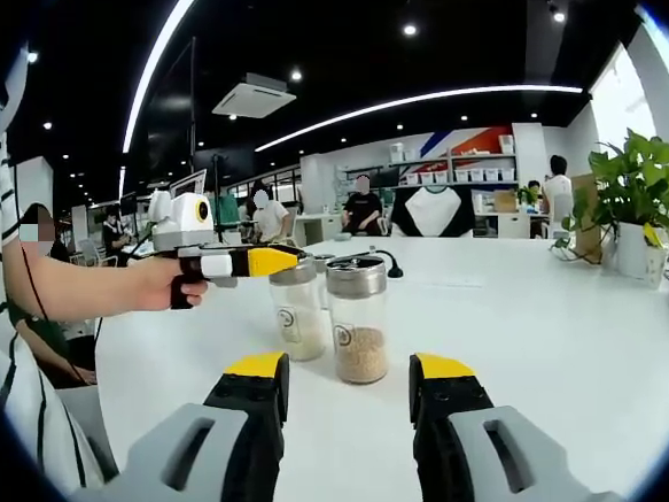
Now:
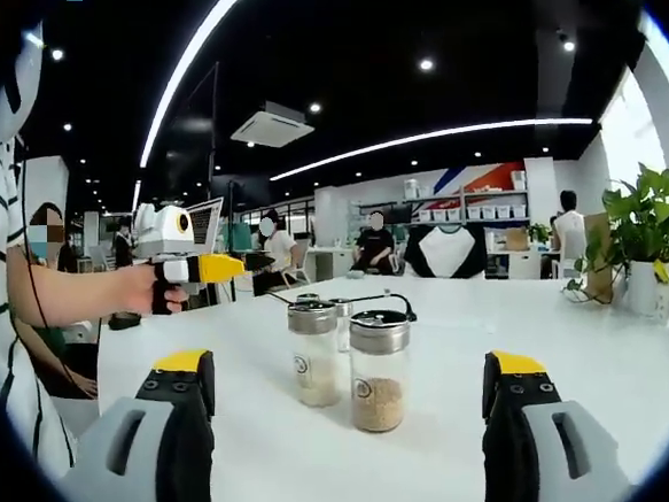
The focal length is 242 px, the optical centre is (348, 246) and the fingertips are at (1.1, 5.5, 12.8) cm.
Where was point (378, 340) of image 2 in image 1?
[353, 283]
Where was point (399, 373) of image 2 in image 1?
[379, 321]
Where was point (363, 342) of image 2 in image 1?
[339, 286]
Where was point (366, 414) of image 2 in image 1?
[349, 363]
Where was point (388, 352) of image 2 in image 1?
[365, 295]
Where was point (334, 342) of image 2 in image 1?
[316, 296]
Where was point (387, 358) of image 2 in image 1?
[364, 303]
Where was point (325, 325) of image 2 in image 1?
[305, 275]
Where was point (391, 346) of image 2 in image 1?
[368, 288]
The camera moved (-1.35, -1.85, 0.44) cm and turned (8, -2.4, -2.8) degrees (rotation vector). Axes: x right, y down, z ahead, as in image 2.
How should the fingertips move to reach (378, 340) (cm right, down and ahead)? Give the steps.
Match in image 1: (353, 283)
Lens distortion: too large to triangulate
Estimated depth ≈ 18.2 cm
Right of the camera ≈ 2.3 cm
Down from the camera ≈ 7.5 cm
Offset = (right, down, depth) − fingertips = (2.3, 7.5, 18.2) − (1.1, 5.5, 12.8) = (1.2, 2.0, 5.4) cm
Between the fingers? no
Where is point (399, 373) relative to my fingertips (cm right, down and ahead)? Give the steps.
Match in image 1: (379, 321)
Lens distortion: too large to triangulate
Estimated depth ≈ 19.1 cm
Right of the camera ≈ 4.6 cm
Down from the camera ≈ 11.4 cm
Offset = (right, down, depth) − fingertips = (4.6, 11.4, 19.1) − (1.1, 5.5, 12.8) = (3.5, 5.9, 6.3) cm
Between the fingers? no
